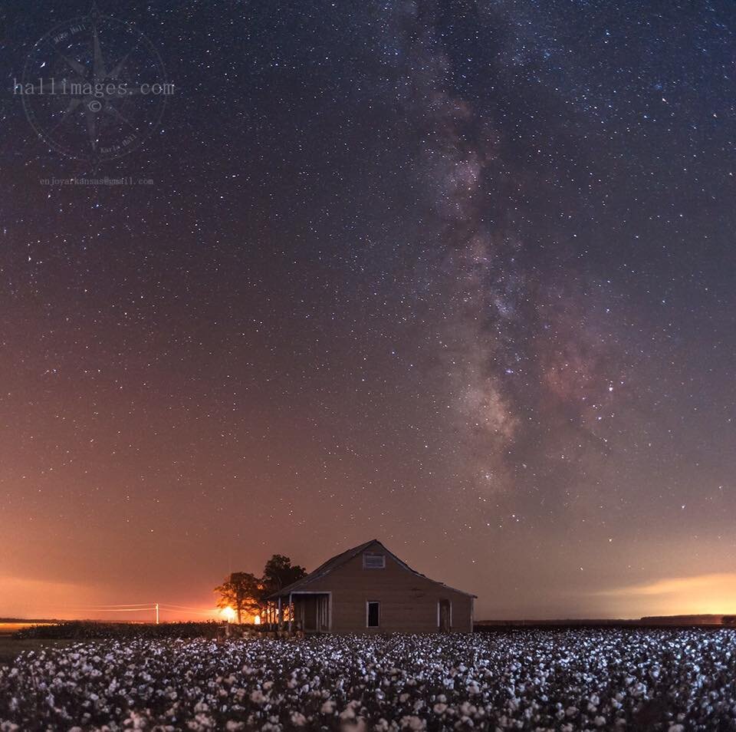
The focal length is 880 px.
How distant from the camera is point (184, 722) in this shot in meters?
11.1

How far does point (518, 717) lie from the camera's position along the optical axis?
11.1 meters

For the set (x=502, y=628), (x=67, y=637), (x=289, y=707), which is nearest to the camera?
(x=289, y=707)

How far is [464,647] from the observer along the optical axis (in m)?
26.5

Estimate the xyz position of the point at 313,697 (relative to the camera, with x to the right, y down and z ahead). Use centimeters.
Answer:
(-77, 465, 1238)

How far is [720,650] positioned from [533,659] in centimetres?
636

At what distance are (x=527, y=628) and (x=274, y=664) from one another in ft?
149

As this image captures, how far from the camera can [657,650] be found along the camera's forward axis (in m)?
23.7

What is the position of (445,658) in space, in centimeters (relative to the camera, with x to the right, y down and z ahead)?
(177, 673, 2030)

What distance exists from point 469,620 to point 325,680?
38.5 meters

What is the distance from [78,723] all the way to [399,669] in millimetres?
5770

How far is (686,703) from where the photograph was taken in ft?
40.9

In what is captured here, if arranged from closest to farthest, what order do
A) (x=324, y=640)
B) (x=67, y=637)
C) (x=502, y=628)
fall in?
(x=324, y=640)
(x=67, y=637)
(x=502, y=628)

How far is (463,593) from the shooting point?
2036 inches

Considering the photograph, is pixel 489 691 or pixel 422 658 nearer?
pixel 489 691

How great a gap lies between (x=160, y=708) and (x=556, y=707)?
5416mm

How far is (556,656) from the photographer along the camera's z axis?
21.0 metres

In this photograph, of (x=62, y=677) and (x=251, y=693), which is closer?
(x=251, y=693)

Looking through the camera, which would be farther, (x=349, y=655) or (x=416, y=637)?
(x=416, y=637)

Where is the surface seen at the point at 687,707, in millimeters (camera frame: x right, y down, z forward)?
(4330, 4621, 11969)

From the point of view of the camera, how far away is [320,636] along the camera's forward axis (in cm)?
4453

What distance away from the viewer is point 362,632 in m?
47.4

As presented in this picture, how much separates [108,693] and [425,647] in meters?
14.9
